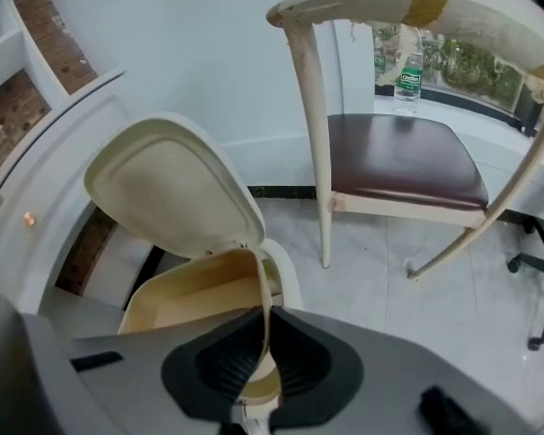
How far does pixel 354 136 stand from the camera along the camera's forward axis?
35.2 centimetres

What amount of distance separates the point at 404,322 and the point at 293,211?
631 millimetres

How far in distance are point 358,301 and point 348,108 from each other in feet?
2.012

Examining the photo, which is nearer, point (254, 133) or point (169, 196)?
point (169, 196)

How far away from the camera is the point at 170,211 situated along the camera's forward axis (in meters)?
0.187

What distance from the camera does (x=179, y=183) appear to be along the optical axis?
0.155 meters

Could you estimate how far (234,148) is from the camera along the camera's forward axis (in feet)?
2.280

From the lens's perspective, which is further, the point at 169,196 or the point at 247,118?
the point at 247,118

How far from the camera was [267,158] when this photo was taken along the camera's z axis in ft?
2.268

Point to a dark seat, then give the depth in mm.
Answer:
(403, 159), 263 mm

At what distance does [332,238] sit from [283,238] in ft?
0.686

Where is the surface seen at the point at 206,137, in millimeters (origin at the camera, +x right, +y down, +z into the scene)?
(-48, -60, 109)

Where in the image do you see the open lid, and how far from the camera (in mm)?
(173,196), 168 mm

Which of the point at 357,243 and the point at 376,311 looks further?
the point at 357,243

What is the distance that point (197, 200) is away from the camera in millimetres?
181

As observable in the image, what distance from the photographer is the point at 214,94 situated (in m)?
0.507

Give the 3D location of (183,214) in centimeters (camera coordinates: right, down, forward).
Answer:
(-11.7, -0.5, 19.7)

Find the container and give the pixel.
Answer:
[190,290]

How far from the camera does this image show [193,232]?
0.766 feet

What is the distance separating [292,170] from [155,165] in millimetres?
627
